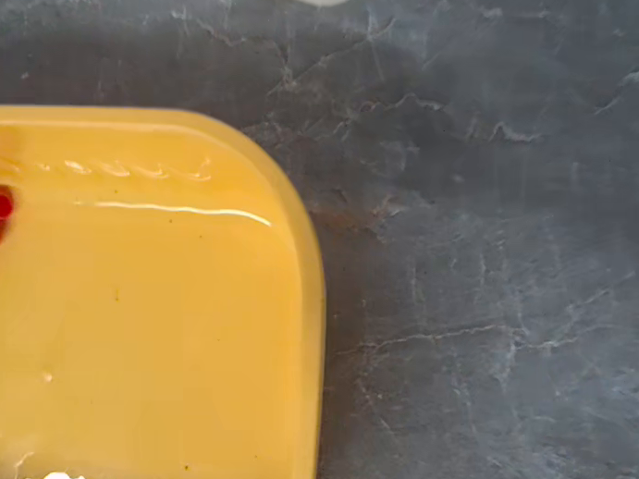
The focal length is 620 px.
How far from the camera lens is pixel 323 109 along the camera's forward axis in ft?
0.782

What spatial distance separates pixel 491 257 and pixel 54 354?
0.173 m

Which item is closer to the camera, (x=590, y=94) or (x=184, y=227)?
(x=590, y=94)

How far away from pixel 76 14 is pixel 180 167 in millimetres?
100

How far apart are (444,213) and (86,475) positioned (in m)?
0.165

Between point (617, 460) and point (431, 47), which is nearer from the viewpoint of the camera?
point (617, 460)

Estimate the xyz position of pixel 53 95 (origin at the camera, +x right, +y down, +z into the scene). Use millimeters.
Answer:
(-113, -57, 265)

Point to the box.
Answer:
[116,344]

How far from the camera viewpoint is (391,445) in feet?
0.718

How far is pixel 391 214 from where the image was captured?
0.228 meters

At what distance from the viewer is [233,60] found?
0.816 feet

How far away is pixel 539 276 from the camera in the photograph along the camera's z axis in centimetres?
21.5

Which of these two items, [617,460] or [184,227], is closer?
[617,460]

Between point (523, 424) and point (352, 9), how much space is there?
15.5 centimetres

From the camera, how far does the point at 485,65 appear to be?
22.8 cm

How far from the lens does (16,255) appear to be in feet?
0.839

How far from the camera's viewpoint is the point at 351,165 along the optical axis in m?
0.234

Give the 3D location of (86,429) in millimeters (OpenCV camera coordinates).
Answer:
(-91, 69, 240)
